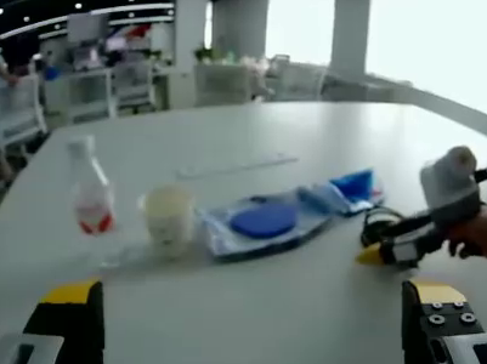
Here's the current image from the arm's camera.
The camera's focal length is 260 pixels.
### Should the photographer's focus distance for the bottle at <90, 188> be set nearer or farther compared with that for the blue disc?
nearer

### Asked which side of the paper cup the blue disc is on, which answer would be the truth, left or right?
right

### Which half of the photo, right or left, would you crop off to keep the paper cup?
right

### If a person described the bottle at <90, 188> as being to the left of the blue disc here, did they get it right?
yes

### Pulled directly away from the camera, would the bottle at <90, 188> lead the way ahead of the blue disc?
no

